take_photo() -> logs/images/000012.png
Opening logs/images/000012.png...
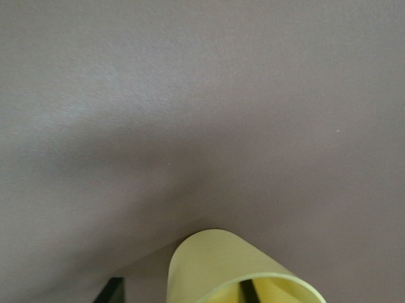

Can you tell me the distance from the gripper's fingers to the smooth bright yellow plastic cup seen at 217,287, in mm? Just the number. 53
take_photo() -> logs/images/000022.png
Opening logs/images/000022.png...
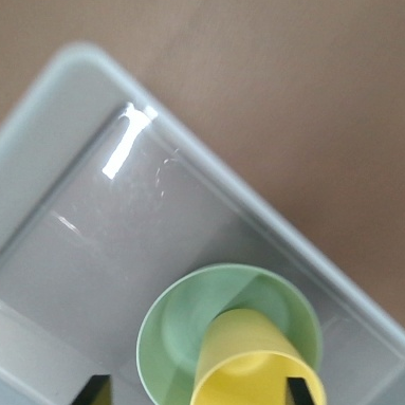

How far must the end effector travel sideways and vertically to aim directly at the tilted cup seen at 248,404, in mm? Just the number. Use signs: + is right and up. (26, -58)
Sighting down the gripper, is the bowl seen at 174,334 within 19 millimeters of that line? no
